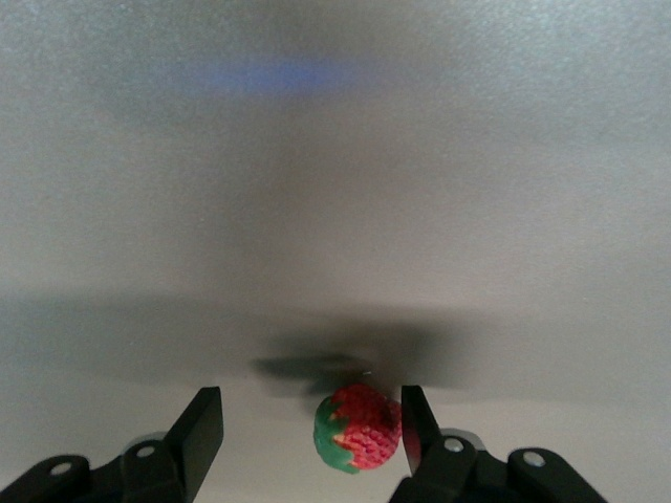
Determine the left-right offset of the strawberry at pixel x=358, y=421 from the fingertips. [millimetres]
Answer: right 18
